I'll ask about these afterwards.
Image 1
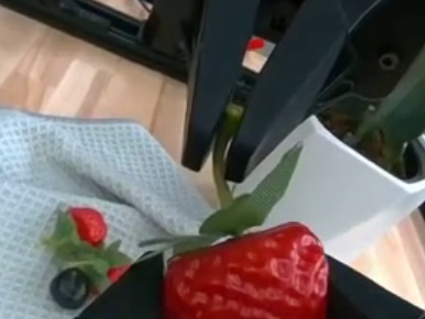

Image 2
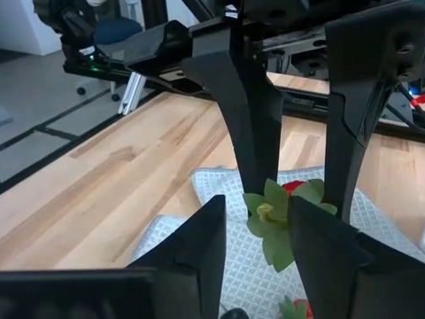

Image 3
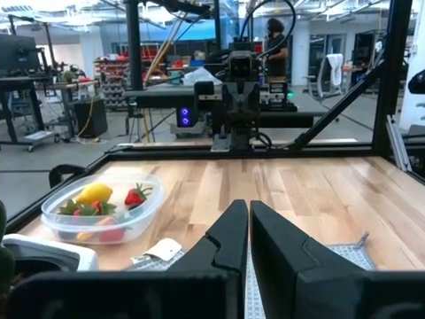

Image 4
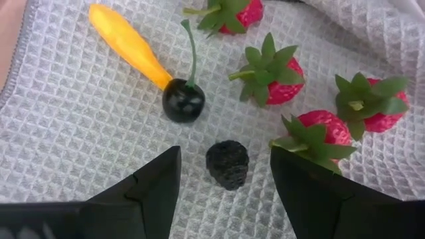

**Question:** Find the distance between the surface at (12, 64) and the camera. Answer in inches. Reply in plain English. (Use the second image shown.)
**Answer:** Around 134.2 inches.

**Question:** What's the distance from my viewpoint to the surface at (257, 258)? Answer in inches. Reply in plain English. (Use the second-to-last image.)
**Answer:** I'd say 3.5 inches.

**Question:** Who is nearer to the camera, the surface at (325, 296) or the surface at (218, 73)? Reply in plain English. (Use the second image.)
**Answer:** The surface at (325, 296), I think.

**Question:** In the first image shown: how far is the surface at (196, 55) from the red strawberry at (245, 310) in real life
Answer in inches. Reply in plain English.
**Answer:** About 2.2 inches, straight-line.

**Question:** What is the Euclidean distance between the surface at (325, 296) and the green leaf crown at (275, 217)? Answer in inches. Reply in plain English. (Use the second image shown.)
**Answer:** That's roughly 1.8 inches.

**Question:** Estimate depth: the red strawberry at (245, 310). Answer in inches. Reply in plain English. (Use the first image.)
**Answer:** Estimated at 3.3 inches.

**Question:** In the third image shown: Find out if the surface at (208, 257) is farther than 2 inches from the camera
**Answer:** Yes

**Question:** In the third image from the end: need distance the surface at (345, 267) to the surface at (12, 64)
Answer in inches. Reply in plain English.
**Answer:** Straight line: 165.3 inches.

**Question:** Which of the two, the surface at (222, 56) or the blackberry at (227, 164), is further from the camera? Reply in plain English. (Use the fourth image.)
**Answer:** The more distant is the surface at (222, 56).

